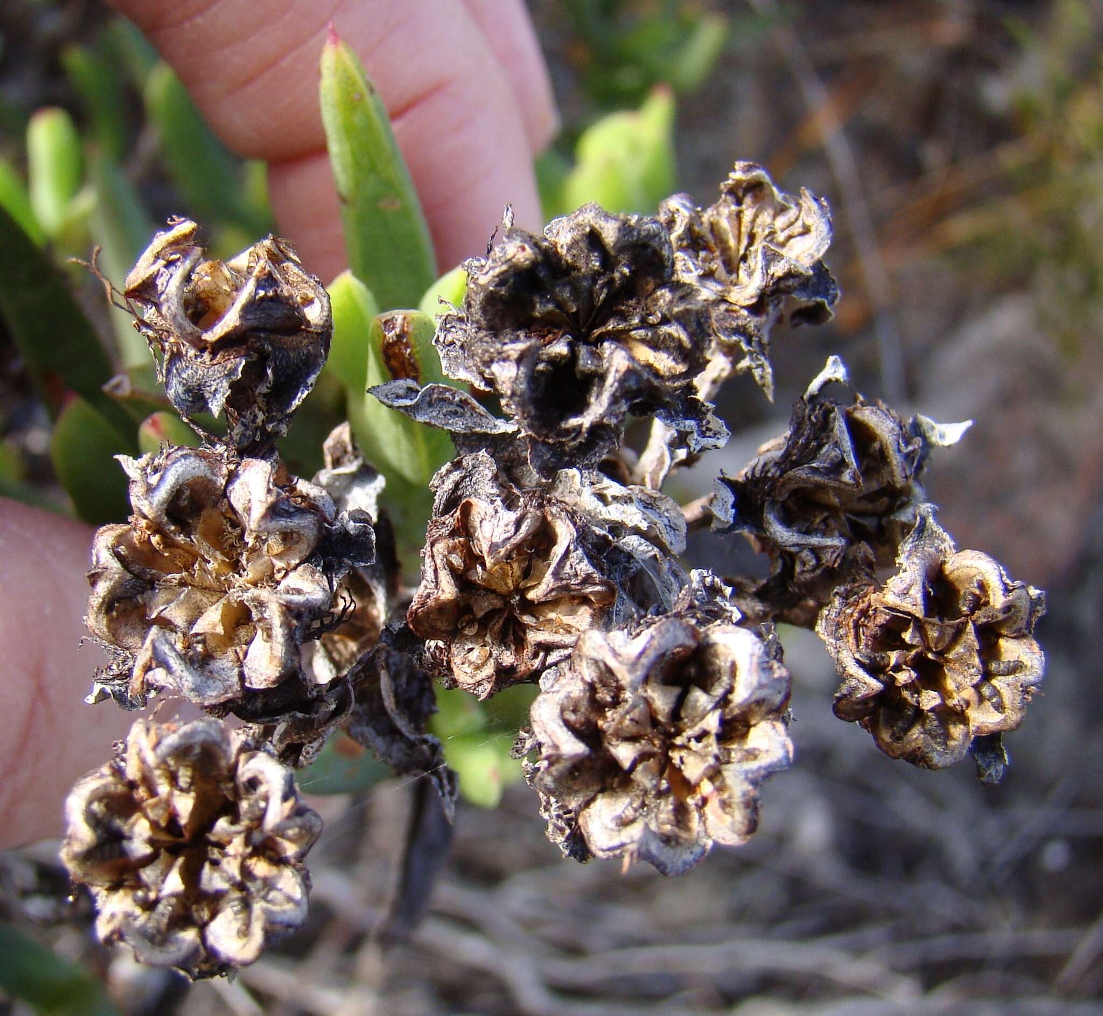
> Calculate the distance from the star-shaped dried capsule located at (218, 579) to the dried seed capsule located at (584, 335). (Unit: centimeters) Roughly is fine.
2 centimeters
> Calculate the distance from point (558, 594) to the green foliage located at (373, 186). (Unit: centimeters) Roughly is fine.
3 centimeters
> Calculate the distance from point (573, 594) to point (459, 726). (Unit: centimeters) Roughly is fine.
3 centimeters
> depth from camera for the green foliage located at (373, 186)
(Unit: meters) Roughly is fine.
0.09 meters
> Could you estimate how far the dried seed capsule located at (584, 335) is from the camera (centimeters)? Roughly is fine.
7 centimeters
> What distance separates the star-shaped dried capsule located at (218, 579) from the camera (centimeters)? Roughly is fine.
7 centimeters
